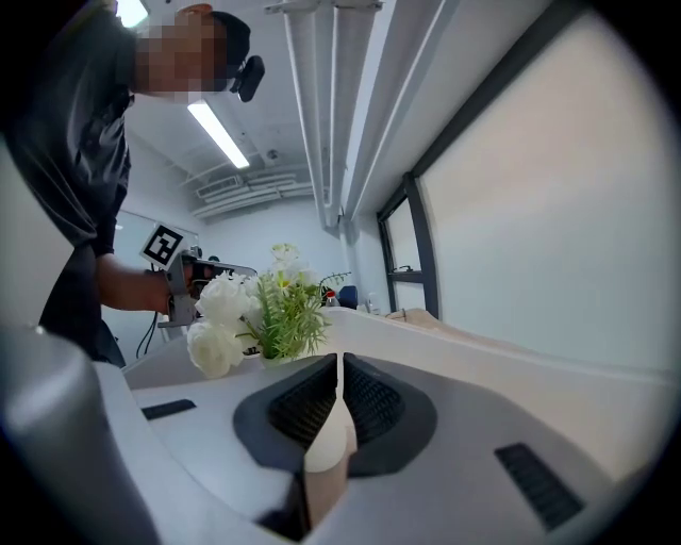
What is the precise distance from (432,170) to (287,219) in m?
2.635

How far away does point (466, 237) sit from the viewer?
2.554 ft

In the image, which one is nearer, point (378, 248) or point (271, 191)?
point (378, 248)

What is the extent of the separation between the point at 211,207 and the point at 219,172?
685mm

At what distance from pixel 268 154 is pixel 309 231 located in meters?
1.462

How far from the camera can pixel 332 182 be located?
1.501m

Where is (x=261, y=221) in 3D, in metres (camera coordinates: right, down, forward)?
(-1.557, -1.085, 2.918)

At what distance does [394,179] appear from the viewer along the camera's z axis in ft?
4.005

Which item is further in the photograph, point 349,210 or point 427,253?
point 349,210

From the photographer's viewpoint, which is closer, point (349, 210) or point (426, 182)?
point (426, 182)

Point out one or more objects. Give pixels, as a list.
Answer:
- flowers [260,308]

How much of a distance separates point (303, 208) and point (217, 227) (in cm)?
192.7

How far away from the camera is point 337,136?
0.898m

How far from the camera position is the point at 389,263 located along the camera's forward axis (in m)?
1.956

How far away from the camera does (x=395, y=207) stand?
59.83 inches

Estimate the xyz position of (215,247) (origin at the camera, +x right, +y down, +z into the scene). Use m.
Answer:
(-2.609, -0.613, 2.865)

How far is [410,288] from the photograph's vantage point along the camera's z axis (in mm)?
1577

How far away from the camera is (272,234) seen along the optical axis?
292.2cm
